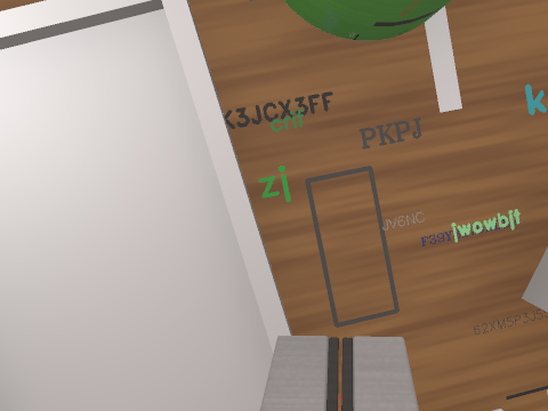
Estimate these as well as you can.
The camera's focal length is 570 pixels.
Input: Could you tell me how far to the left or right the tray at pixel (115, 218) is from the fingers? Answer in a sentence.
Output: With respect to the gripper tips, the lateral displacement of the tray at pixel (115, 218) is 3.1 inches to the left.
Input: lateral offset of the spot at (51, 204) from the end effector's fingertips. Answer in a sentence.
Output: Measured sideways from the fingers, the position of the spot at (51, 204) is 3.9 inches to the left.
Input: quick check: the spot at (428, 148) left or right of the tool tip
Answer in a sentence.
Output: Relative to the gripper, the spot at (428, 148) is on the right.
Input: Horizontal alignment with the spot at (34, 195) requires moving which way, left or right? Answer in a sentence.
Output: To reach the spot at (34, 195), the hand has to go left.
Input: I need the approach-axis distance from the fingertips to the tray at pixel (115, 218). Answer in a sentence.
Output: The axial distance from the jaws to the tray at pixel (115, 218) is 3.4 inches.
